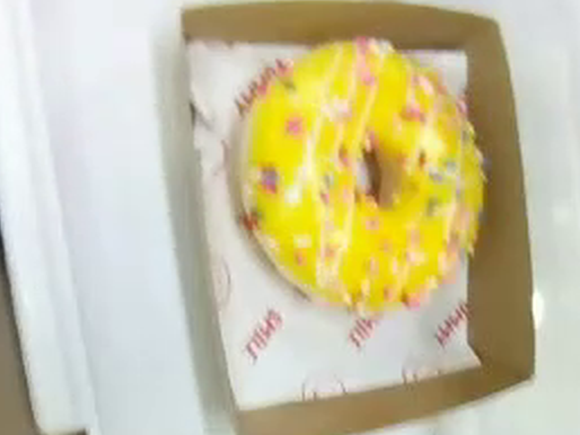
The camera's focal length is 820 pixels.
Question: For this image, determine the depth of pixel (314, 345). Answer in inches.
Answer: It's roughly 11.7 in from the lens.

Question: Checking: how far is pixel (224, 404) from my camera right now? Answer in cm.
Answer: Estimated at 27.8 cm.

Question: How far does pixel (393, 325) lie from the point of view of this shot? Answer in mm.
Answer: The camera is 313 mm from pixel (393, 325).

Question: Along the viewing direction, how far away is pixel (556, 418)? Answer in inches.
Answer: Pixel (556, 418) sits about 14.2 in away.

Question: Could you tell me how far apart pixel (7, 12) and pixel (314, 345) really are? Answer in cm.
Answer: ~15.8 cm

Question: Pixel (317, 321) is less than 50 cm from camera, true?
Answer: Yes

